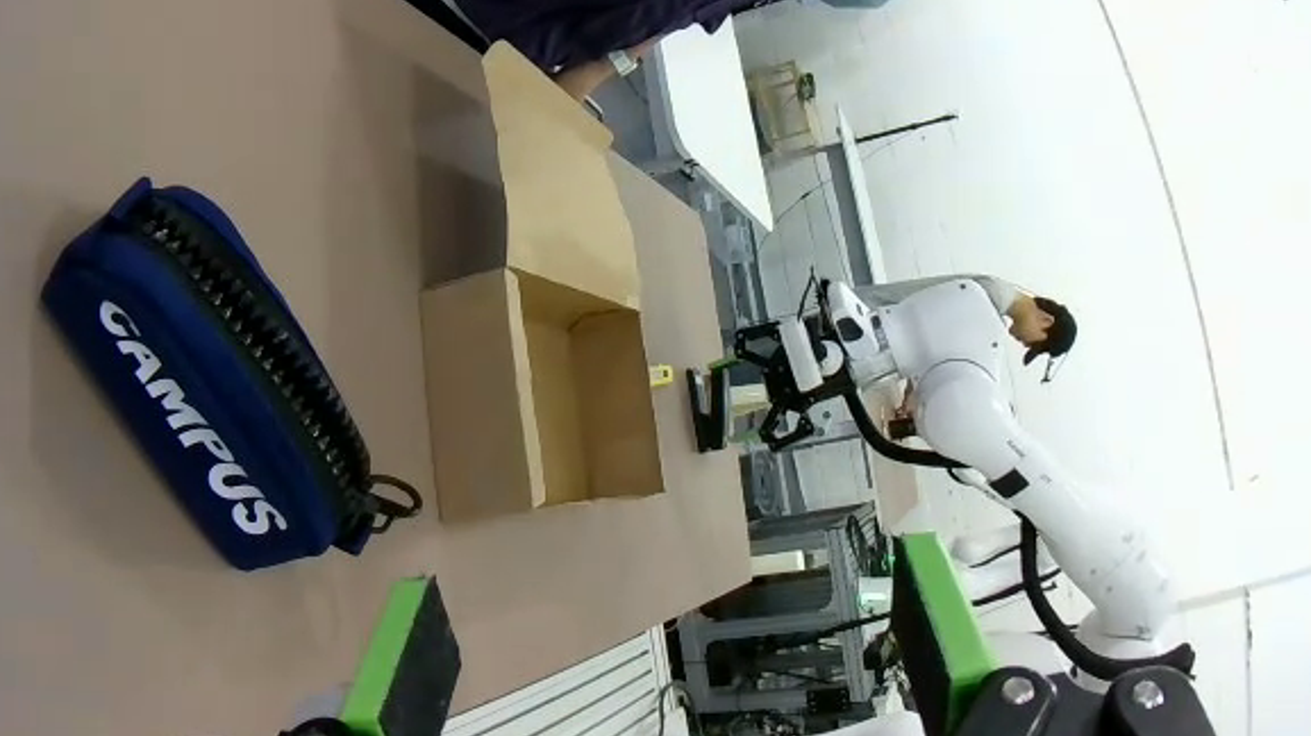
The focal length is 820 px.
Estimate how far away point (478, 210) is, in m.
0.724
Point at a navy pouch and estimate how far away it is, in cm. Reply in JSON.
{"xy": [196, 350], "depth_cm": 32.5}
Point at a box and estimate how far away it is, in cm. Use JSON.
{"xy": [555, 291], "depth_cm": 70.0}
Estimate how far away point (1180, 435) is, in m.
3.602
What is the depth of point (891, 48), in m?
4.419
